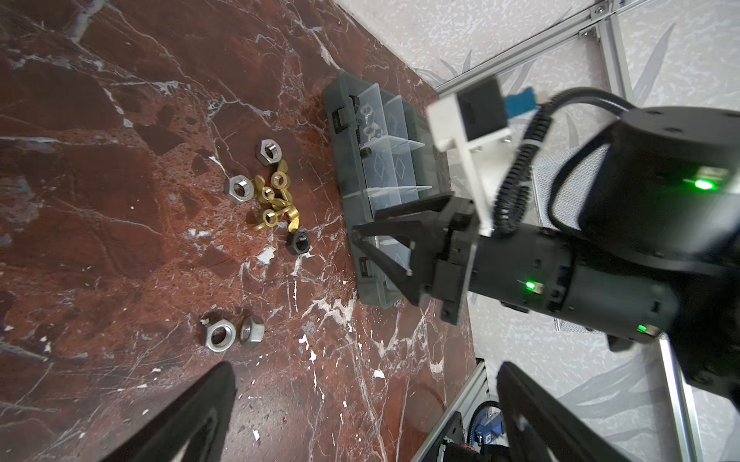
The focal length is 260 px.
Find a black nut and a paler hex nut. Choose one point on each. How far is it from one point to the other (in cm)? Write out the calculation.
Black nut: at (299, 244), depth ≈ 30.6 cm
Paler hex nut: at (237, 186), depth ≈ 25.9 cm
Difference across the image ≈ 7.5 cm
Depth difference = 30.6 - 25.9 = 4.7 cm
Total distance = √(difference across the image² + depth difference²) = √(7.5² + 4.7²) = 8.9 cm
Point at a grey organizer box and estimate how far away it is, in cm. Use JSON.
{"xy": [376, 189], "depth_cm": 35.0}
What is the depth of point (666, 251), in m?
0.12
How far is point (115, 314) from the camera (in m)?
0.18
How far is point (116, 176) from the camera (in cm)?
19.2
